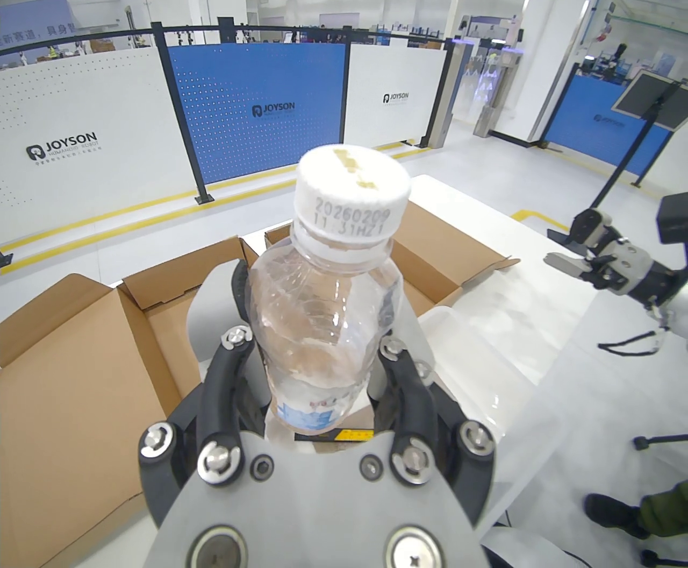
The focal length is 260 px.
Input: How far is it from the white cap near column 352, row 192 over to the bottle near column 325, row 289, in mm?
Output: 35 mm
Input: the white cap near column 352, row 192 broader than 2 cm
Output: Yes
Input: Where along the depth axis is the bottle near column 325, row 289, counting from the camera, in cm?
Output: 9.0 cm
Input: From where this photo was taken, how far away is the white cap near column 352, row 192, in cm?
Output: 6.7 cm
